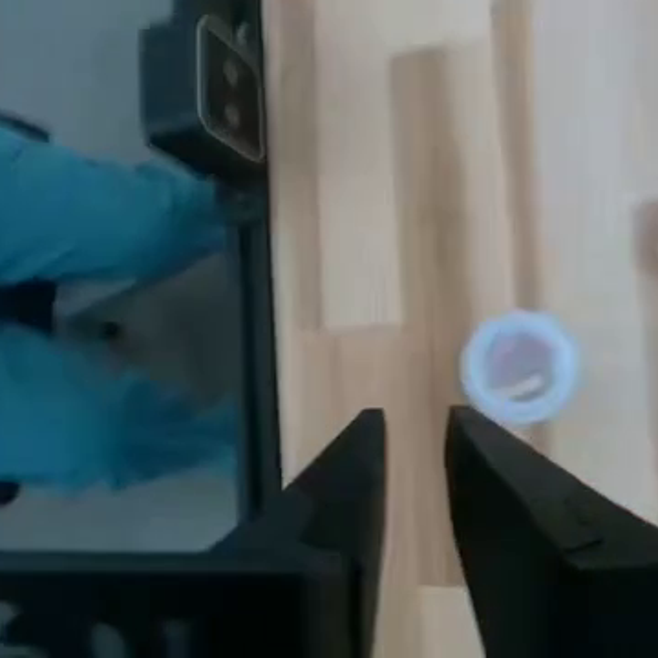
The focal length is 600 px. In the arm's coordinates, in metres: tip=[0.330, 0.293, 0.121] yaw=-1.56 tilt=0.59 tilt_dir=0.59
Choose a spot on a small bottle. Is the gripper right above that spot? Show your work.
Small bottle: pixel (518, 366)
Going straight down, the gripper lands at: (501, 418)
Gap right in the image ≈ 0.012 m
Gap up in the image ≈ 0.016 m
Image right, in the arm's axes = (cos(yaw), sin(yaw)) = (cos(-1.56), sin(-1.56)) = (0.011, -1.000)
Image up, in the arm's axes = (-sin(yaw), cos(yaw)) = (1.000, 0.011)
Move = gap right × image right + gap up × image up = 0.012 × (0.011, -1.000) + 0.016 × (1.000, 0.011) = (0.016, -0.012) m
Goal = tip + move = (0.330, 0.293) + (0.016, -0.012) = (0.346, 0.281) m
Length of the move = √(0.016² + (-0.012)²) = 0.02000 m
Lined up (within 0.02 m)? 0.02000 ≥ 0.02, so no
